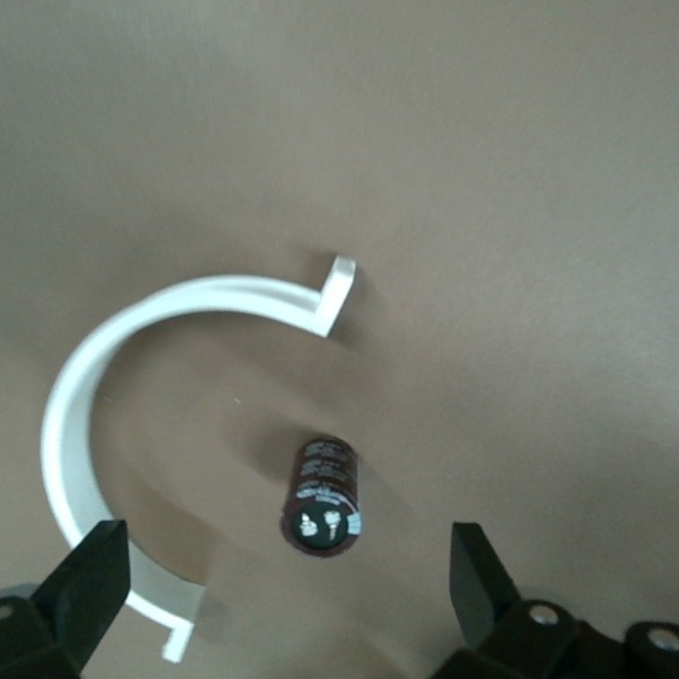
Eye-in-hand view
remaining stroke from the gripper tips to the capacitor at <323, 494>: 31 millimeters
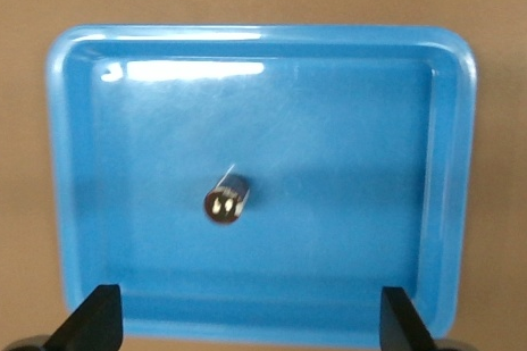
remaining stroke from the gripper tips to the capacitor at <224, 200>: 169 millimeters
